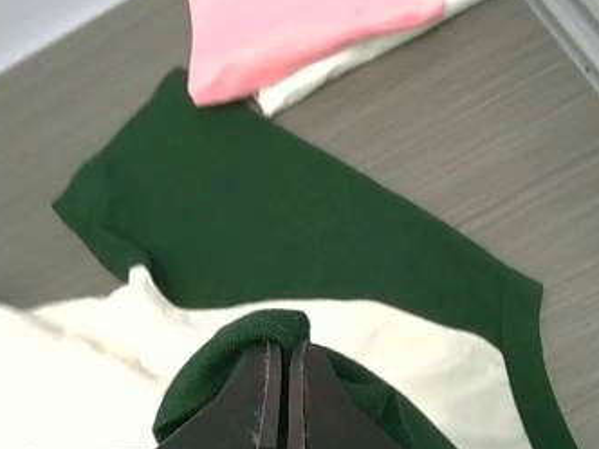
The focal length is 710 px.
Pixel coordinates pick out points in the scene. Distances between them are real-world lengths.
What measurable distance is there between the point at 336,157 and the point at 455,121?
0.099 metres

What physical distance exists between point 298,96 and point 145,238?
0.178 meters

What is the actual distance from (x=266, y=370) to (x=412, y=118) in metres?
0.479

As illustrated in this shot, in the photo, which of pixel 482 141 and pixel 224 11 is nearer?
pixel 482 141

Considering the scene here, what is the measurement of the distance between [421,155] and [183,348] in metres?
0.239

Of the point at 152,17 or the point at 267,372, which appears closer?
the point at 267,372

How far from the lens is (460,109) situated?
1.870ft

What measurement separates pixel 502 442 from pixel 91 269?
0.367 m

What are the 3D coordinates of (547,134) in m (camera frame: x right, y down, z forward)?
(0.187, -0.067, 0.537)

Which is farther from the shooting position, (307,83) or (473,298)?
(307,83)

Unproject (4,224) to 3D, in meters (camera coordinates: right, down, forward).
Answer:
(-0.277, 0.001, 0.665)

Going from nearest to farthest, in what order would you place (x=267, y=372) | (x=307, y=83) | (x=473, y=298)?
(x=267, y=372) → (x=473, y=298) → (x=307, y=83)

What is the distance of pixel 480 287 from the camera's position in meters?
0.496

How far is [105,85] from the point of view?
2.313 ft

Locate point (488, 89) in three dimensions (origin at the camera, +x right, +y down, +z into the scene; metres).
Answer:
(0.150, -0.107, 0.570)

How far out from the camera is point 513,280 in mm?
491

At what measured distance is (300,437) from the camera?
0.092 metres

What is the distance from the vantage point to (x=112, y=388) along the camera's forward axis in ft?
1.763

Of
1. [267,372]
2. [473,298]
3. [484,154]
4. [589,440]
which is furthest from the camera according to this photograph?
[484,154]

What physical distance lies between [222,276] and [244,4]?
0.786 ft

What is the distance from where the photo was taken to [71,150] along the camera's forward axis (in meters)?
0.681

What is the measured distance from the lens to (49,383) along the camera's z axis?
55.0 centimetres

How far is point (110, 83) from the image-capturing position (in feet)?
2.308
